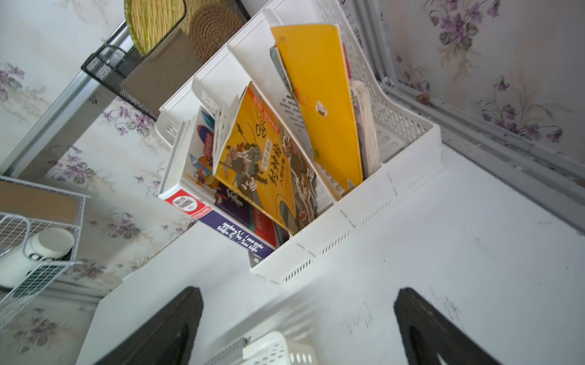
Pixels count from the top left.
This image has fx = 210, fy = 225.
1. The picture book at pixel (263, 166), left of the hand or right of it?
Looks like left.
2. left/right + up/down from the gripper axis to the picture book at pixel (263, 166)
It's 1.8 inches left and 0.8 inches down.
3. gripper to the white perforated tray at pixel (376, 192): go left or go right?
Looks like right.
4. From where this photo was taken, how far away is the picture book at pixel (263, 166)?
11.1 inches, roughly.
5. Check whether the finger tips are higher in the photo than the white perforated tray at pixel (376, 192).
No.
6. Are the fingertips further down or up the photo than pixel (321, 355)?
In the photo, the fingertips appear further up.
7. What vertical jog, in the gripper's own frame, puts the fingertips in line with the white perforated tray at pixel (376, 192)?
Shift 2.4 inches down.
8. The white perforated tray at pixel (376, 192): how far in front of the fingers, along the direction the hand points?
Approximately 8.0 inches.
